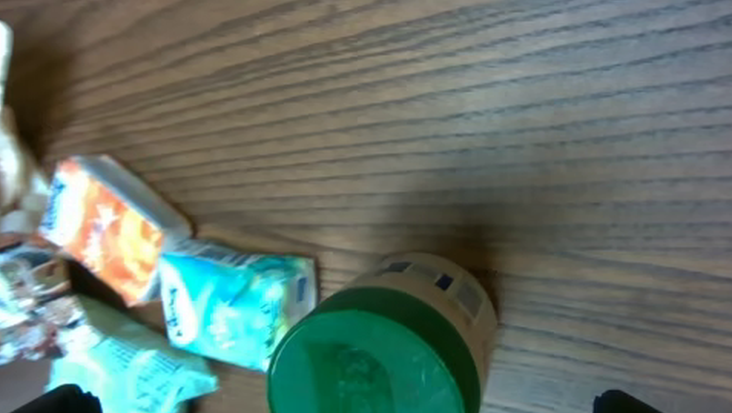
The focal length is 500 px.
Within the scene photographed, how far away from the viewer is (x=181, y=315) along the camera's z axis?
0.770 feet

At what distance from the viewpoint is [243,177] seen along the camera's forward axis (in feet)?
0.818

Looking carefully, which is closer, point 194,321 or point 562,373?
point 562,373

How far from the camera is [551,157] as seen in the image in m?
0.199

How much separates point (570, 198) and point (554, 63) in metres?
0.052

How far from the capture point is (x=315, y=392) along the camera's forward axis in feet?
0.496

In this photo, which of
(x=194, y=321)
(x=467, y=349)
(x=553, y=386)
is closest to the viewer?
(x=467, y=349)

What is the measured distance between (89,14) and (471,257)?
240 millimetres

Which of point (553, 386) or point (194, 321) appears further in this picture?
point (194, 321)

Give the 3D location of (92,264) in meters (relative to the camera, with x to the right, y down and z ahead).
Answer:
(-0.144, 0.031, 0.256)

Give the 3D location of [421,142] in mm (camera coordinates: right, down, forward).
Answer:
(24, -27, 216)

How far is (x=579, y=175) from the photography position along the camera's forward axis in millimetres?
196

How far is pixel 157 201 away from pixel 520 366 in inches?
7.71

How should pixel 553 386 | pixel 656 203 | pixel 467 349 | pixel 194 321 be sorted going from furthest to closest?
pixel 194 321
pixel 553 386
pixel 656 203
pixel 467 349

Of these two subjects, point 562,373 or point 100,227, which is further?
point 100,227

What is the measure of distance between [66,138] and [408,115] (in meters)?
0.207

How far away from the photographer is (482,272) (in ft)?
0.701

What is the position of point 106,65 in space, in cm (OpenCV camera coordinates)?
(-14.2, -7.7, 27.1)

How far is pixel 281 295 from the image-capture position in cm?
21.6

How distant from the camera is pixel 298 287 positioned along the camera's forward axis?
22.4cm

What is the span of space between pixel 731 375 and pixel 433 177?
135 mm

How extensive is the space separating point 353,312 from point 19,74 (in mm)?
277

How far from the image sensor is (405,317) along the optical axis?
0.144m
